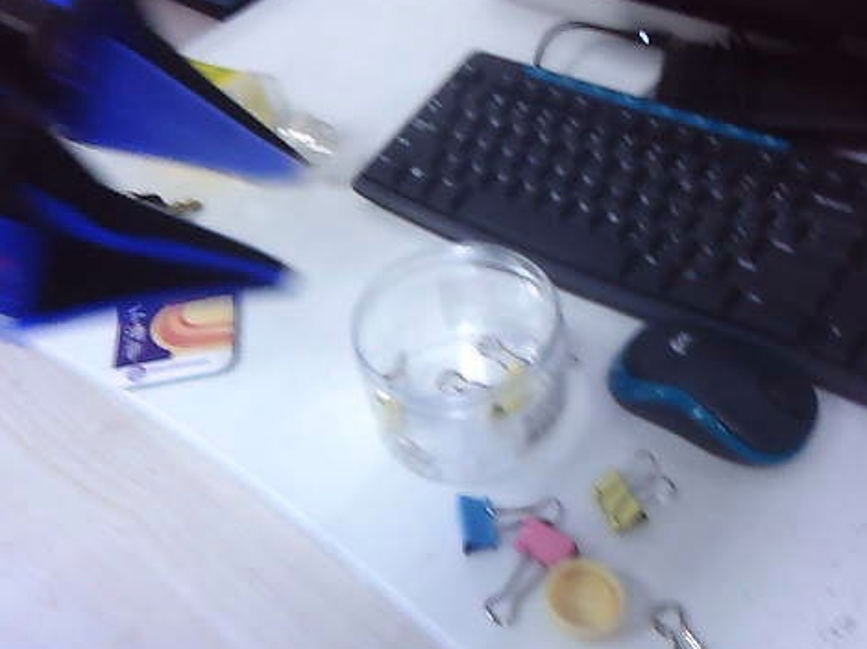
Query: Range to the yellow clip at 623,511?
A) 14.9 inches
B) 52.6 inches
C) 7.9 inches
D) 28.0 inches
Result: A
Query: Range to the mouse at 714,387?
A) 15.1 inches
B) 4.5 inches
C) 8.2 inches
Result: A
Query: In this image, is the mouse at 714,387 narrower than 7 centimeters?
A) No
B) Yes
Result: B
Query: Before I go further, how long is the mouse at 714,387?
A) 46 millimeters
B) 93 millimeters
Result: B
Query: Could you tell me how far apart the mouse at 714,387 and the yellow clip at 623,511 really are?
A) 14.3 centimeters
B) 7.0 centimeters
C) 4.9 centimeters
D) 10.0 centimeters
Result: B
